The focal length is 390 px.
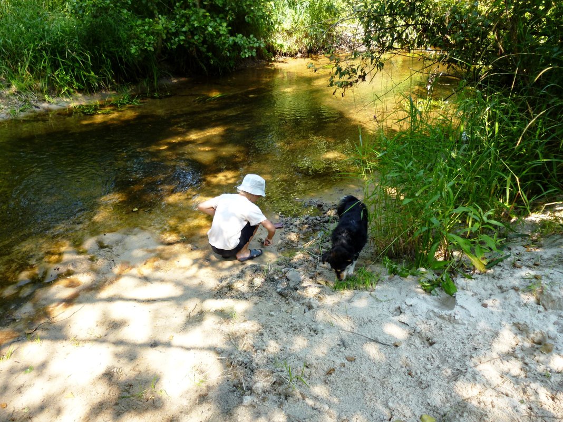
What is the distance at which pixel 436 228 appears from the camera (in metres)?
3.32

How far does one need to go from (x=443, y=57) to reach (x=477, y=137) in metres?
1.42

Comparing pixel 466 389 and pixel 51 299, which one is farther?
pixel 51 299

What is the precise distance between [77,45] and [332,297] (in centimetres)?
933

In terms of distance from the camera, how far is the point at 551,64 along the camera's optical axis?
3.66 m

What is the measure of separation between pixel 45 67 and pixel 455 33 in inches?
361

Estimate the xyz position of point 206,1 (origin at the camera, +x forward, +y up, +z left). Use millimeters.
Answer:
(10250, 5544, 1990)

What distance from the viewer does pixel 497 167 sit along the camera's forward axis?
3627 mm

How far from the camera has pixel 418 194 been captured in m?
3.27

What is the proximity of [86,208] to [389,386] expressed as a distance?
181 inches

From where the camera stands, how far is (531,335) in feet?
8.49

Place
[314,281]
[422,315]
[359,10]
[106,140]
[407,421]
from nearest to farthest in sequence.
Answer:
[407,421], [422,315], [314,281], [359,10], [106,140]

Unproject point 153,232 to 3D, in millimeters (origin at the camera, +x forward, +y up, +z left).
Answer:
(4867, -272, 1608)

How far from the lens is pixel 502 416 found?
2.19 m

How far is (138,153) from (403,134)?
16.1 feet

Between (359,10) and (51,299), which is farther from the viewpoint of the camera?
(359,10)

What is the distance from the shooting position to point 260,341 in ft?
9.80

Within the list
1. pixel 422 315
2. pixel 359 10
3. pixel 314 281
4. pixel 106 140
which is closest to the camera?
pixel 422 315

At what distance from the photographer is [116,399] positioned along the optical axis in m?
2.65

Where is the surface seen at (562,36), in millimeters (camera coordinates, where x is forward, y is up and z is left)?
(3738, 1686, -2717)

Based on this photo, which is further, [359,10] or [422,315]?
[359,10]

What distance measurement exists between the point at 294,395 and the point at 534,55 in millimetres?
3889

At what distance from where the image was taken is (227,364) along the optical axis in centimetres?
282
